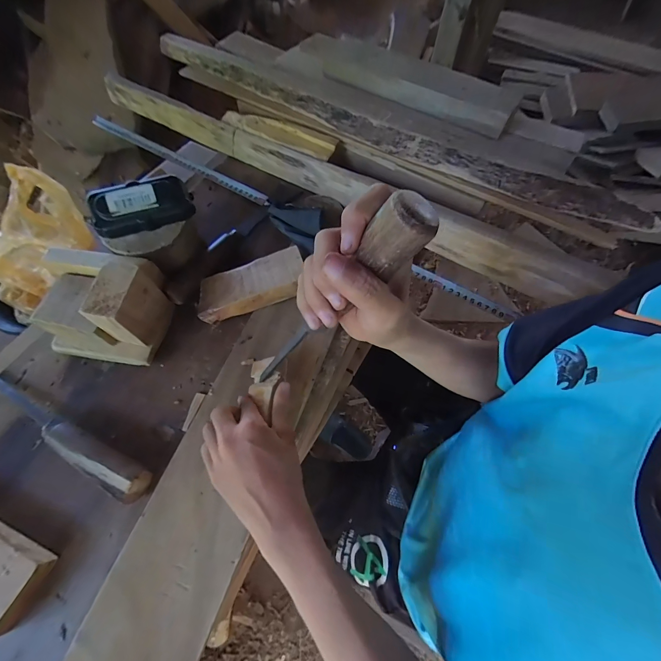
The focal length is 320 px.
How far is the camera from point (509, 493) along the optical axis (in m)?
0.232

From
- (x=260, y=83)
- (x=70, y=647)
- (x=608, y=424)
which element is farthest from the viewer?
(x=260, y=83)

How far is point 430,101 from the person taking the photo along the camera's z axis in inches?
19.72

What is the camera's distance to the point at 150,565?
282mm

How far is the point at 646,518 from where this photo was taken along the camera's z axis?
149 mm

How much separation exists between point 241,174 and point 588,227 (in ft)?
1.725

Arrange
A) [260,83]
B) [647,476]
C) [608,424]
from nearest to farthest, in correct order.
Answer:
[647,476]
[608,424]
[260,83]

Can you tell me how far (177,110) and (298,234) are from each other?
34.7cm

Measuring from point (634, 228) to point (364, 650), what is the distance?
53.9 cm

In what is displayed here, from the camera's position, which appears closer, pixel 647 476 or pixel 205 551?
pixel 647 476

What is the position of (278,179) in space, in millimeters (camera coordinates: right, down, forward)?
(-86, -249, 526)

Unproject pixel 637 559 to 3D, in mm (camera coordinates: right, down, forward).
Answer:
(138, 103, 144)

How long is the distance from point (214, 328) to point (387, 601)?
41.1 centimetres

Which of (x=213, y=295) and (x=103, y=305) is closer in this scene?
(x=103, y=305)

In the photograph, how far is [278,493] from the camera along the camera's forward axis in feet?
0.810

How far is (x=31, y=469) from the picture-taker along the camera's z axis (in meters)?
0.327

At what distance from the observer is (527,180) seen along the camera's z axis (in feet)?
1.398

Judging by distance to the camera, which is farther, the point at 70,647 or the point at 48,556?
the point at 48,556

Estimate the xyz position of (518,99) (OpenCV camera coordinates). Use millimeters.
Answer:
(278, -341, 471)

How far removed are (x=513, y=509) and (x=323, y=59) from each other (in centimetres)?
70.2

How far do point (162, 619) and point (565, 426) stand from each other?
1.142 ft

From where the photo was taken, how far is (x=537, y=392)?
247mm

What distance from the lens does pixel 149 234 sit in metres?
0.381
